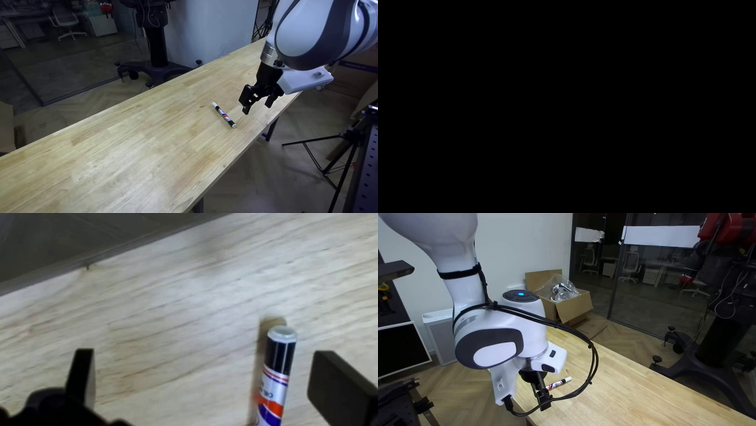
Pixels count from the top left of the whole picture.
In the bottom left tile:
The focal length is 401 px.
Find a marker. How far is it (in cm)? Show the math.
Position in the image: (273, 391)
Endpoints: (260, 385), (286, 390)
Apparent span = sqrt((286 - 260)**2 + (390 - 385)**2) = 26 px
Real span ~ 1.5 cm
Depth = focal length * real span / apparent span = 401 * 1.5 / 26 = 23.1 cm
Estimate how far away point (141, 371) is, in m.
0.244
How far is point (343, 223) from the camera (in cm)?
21.3
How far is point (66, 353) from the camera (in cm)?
23.5
